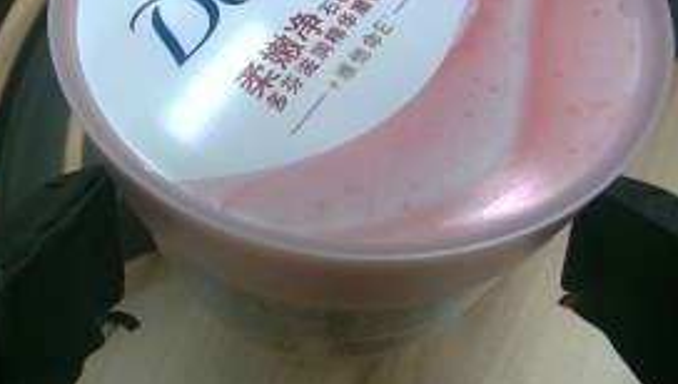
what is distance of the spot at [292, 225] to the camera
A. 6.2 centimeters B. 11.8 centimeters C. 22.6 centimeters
A.
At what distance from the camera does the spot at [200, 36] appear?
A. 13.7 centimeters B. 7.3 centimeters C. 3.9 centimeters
B.
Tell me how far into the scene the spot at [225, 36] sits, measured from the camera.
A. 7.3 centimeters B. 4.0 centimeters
A.
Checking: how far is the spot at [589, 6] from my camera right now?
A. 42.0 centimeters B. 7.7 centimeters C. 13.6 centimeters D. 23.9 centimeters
B.
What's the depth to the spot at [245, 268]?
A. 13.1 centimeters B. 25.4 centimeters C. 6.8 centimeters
C.
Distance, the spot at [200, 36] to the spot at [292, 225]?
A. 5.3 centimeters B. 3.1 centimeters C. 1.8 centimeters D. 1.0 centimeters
B.
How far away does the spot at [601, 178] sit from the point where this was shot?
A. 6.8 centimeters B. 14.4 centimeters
A.
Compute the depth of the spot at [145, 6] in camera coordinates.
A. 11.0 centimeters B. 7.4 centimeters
B.
